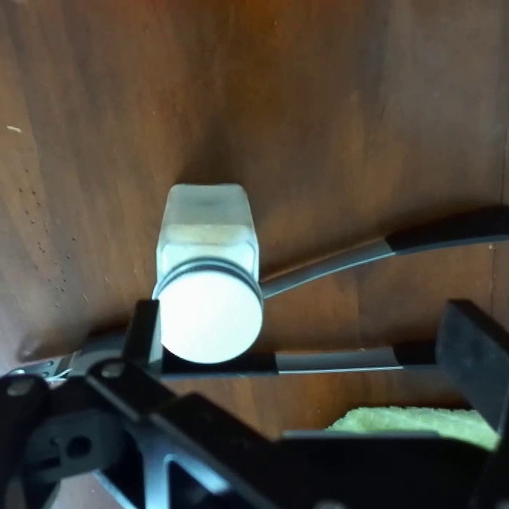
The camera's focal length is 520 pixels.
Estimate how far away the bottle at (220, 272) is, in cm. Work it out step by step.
Real size ≈ 4.1 cm
Endpoints: (156, 274), (258, 272)
Size in pixels = √((258 - 156)² + (274 - 272)²) = 102 px
Distance from the camera = focal length · real size / size in pixels = 520 · 4.1 / 102 = 20.9 cm
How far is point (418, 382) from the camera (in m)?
0.346
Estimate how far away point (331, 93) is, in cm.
26.2
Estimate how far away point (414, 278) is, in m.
0.310
